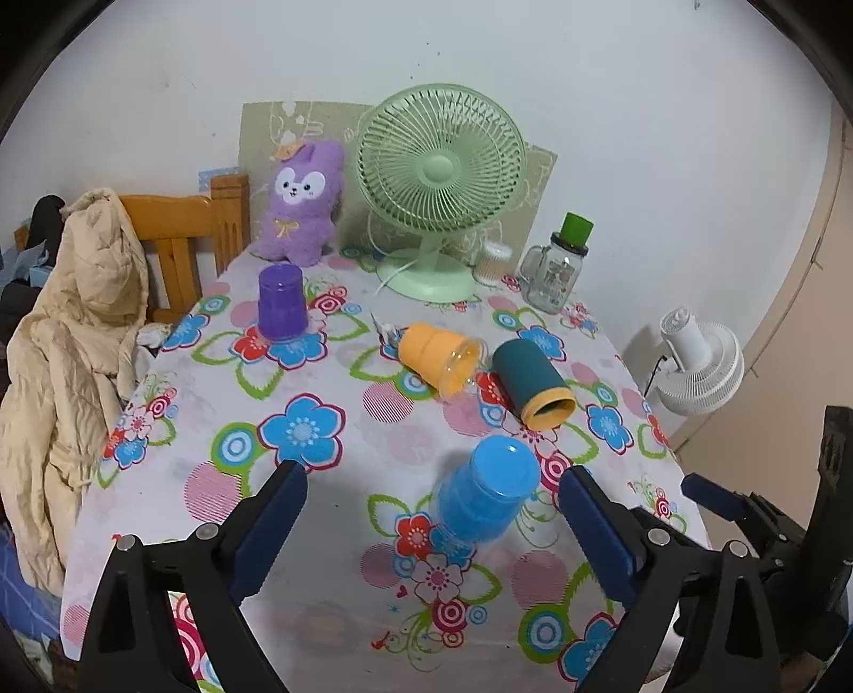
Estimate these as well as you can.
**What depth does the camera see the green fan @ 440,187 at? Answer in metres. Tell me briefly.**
About 0.353 m from the camera.

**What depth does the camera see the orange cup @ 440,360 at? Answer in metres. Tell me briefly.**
About 0.330 m from the camera.

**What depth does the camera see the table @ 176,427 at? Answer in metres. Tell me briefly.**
About 0.253 m from the camera.

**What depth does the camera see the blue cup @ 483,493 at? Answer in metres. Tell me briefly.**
About 0.210 m from the camera.

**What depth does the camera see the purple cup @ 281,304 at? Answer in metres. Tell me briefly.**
About 0.342 m from the camera.

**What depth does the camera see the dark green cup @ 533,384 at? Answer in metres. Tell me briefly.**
About 0.341 m from the camera.

